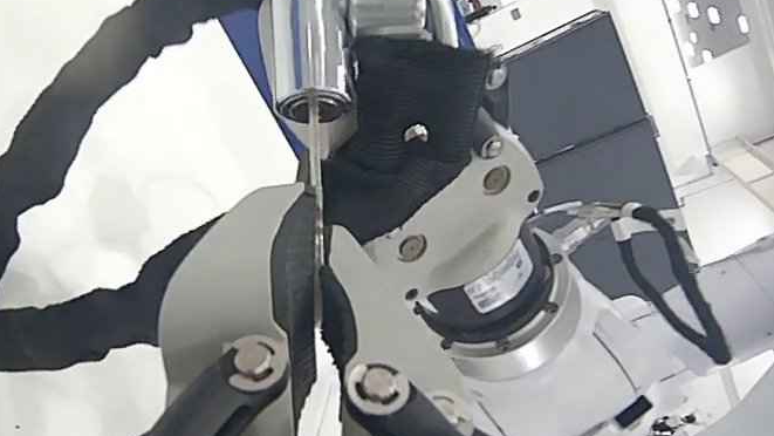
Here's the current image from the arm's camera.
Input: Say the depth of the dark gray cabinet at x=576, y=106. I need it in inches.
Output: 137.9
